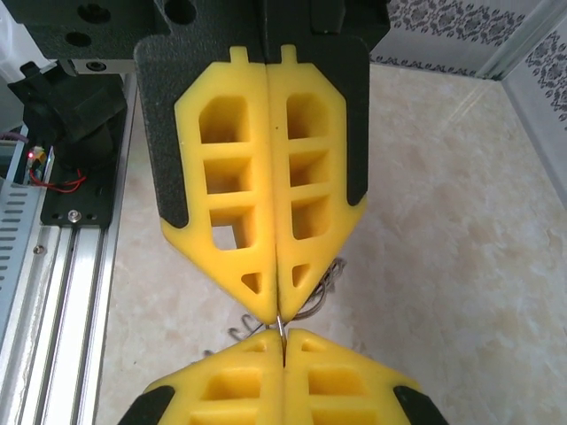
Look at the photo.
how far the point at column 3, row 89 from the point at column 11, row 114
(Unit: meters) Format: JSON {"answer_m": 0.042}
How much distance separates the camera from the point at column 11, row 114? (Unit: meters) Format: JSON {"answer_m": 0.438}
Estimate the distance between the camera and the point at column 3, row 89. (Unit: meters) Format: JSON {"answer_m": 0.449}
Which of the point at column 182, row 393 and the point at column 143, row 305 is at the front, depth-wise? Format: JSON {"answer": "point at column 182, row 393"}
how far away is the point at column 166, row 24 from the camera in this shot
(Unit: meters) Format: JSON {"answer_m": 0.071}
Taking depth into account, what's the distance between the point at column 166, row 24 and the point at column 182, row 393? (Unit: meters) Format: JSON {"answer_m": 0.072}
Which one is closer to the lens, the point at column 103, row 63 or the point at column 76, row 102, in this image? Format: JSON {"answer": "point at column 103, row 63"}
